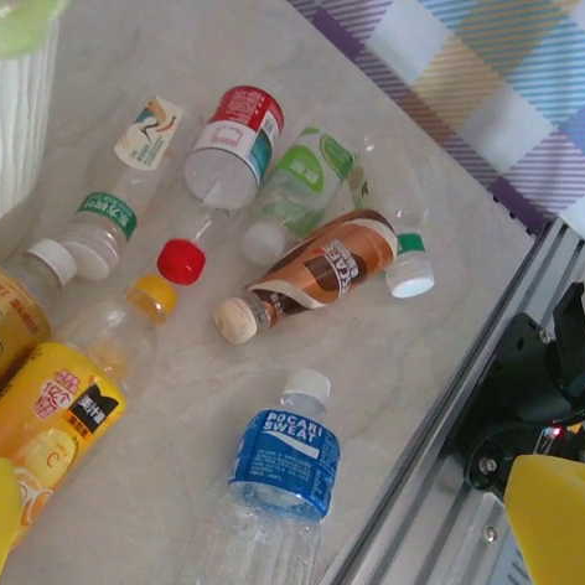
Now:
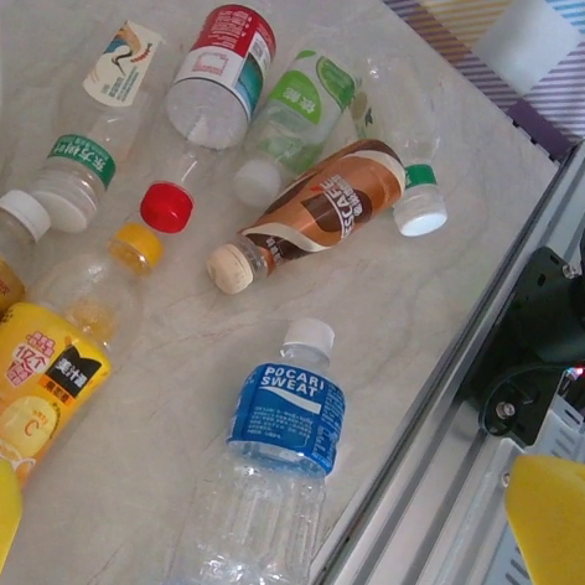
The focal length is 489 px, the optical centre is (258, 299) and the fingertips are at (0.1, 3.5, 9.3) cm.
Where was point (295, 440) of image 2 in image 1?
[295, 483]
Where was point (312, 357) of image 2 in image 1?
[310, 406]
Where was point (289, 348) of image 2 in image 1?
[288, 397]
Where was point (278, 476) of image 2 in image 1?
[278, 516]
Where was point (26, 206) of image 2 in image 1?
[57, 254]
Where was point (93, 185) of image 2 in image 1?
[117, 238]
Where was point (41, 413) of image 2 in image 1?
[62, 446]
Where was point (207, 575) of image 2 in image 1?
out of view
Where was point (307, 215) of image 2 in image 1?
[309, 274]
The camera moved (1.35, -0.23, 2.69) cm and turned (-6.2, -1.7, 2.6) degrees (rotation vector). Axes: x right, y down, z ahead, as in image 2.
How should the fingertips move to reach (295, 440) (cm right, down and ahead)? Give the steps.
Same point in image 1: (295, 483)
Lens distortion: small
Without the rotation = (295, 483) rotated by (6.2, 1.7, -2.6) degrees = (315, 423)
Parallax in x = 315 - 295 = 20 px
Pixels from centre = 315 - 258 = 57 px
Depth = (focal length × move right - pixels from centre × move ahead) / parallax = (489 × 1.35 - 57 × 2.69) / 20 = (660.15 - 153.33) / 20 = 506.82 / 20 = 25.3 cm
Right of the camera = (x - centre x) × depth / focal length = (295 - 258) × 25.3 / 489 = 1.9 cm
Down from the camera = (y - centre y) × depth / focal length = (440 - 299) × 25.3 / 489 = 7.3 cm
Offset = (right, down, depth) - fingertips = (1.9, 7.3, 25.3) - (0.1, 3.5, 9.3) = (1.8, 3.8, 16.0) cm
Between the fingers? no
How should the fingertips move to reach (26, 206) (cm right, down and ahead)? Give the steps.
Same point in image 1: (57, 254)
Lens distortion: small
Without the rotation = (57, 254) rotated by (6.2, 1.7, -2.6) degrees = (68, 210)
Parallax in x = 68 - 26 = 42 px
Pixels from centre = 68 - 258 = -190 px
Depth = (focal length × move right - pixels from centre × move ahead) / parallax = (489 × 1.35 - (-190) × 2.69) / 42 = (660.15 - (-511.1)) / 42 = 1171.25 / 42 = 27.9 cm
Right of the camera = (x - centre x) × depth / focal length = (26 - 258) × 27.9 / 489 = -13.2 cm
Down from the camera = (y - centre y) × depth / focal length = (206 - 299) × 27.9 / 489 = -5.3 cm
Offset = (right, down, depth) - fingertips = (-13.2, -5.3, 27.9) - (0.1, 3.5, 9.3) = (-13.3, -8.8, 18.6) cm
Between the fingers? no
